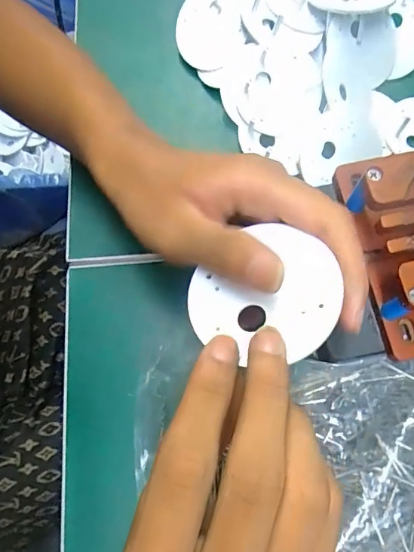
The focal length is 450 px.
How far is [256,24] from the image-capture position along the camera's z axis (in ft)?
1.06

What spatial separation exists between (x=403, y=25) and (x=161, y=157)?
0.810 feet

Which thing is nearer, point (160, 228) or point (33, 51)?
point (160, 228)

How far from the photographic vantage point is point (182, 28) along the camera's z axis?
35.0cm

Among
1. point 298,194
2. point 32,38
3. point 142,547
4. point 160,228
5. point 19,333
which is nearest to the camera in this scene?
point 142,547

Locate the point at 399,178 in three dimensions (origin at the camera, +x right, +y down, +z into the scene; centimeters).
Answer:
(9.1, -4.6, 20.4)

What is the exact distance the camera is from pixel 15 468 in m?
0.41

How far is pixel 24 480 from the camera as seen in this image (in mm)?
407

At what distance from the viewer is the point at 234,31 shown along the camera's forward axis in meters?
0.33

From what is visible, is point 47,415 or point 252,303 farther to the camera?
point 47,415

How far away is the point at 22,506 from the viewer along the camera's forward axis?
0.41 meters

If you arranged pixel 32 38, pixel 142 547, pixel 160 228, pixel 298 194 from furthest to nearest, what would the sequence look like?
pixel 32 38 > pixel 160 228 > pixel 298 194 > pixel 142 547

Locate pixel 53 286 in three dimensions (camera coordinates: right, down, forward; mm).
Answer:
(-136, 10, 409)

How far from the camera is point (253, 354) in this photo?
0.16 metres

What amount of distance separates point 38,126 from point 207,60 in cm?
13.4

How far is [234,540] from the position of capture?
12.7 cm

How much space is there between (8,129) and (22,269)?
0.47 meters

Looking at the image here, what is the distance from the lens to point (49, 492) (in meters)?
0.42

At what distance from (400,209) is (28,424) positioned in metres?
0.37

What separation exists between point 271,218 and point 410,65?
0.801 ft

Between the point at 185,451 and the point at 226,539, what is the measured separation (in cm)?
2.7

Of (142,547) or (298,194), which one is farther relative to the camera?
(298,194)

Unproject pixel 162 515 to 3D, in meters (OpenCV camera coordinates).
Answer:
(-0.012, 0.070, 0.130)
